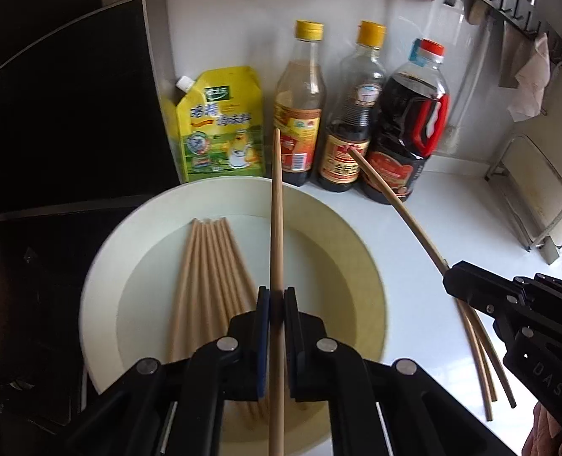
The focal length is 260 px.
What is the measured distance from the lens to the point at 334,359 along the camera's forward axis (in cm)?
7.1

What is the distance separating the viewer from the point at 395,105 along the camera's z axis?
28.1cm

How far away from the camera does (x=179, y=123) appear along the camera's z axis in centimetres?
33.5

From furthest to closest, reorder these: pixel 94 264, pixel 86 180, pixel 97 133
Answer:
1. pixel 86 180
2. pixel 97 133
3. pixel 94 264

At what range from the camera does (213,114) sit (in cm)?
33.9

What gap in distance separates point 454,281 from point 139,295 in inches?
11.64

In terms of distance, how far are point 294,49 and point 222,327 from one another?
0.32 m

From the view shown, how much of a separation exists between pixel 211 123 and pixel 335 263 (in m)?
0.26

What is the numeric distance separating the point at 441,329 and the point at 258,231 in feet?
0.89

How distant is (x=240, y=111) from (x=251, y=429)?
38.7 centimetres

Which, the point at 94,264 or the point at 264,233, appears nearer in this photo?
the point at 94,264

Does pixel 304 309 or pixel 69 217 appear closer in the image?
pixel 304 309

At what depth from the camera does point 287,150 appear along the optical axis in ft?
1.12

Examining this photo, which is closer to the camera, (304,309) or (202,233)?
(304,309)

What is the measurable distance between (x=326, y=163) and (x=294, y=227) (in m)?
0.12

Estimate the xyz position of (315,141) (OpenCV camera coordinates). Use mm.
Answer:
(48, -120, 342)

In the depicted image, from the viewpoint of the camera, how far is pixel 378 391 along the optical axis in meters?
0.07

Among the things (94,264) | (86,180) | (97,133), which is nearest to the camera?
(94,264)

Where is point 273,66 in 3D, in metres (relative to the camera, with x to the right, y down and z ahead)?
(-0.010, -0.226, 0.311)

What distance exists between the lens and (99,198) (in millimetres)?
352

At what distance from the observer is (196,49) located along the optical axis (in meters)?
0.28

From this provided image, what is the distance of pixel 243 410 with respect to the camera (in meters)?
0.19

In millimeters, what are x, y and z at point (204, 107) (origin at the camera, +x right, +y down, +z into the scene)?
(-108, -172, 330)
